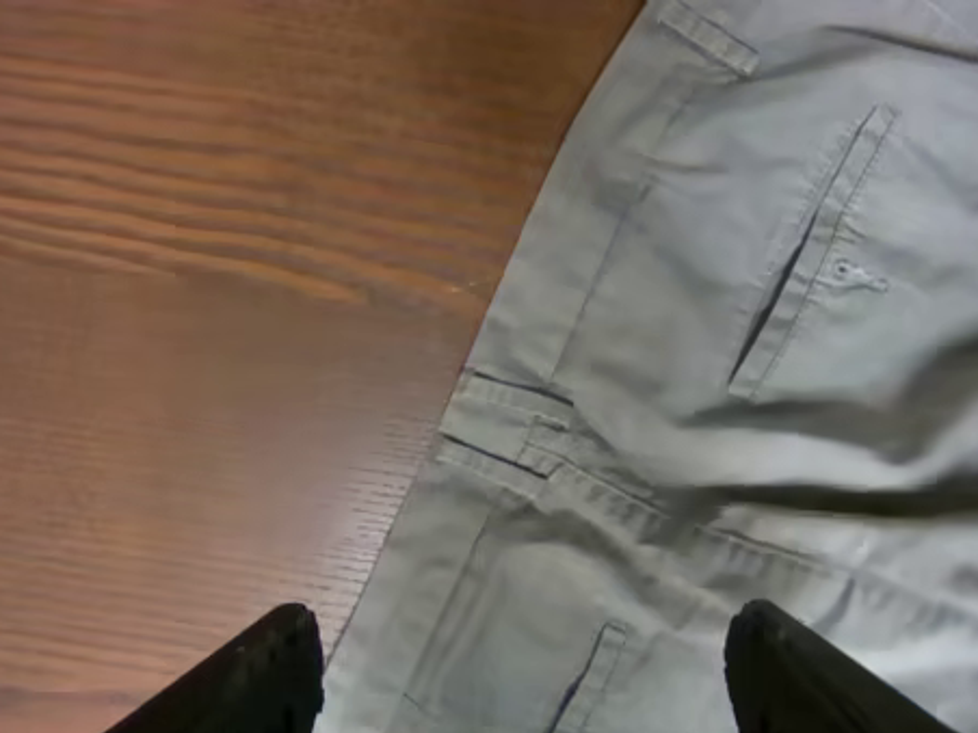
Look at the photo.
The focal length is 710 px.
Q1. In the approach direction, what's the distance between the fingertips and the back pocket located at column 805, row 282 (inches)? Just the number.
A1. 8.7

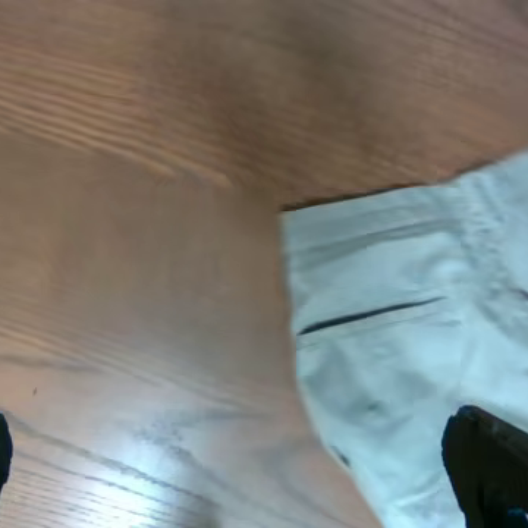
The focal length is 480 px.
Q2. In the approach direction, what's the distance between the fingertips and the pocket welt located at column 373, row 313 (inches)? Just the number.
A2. 11.2

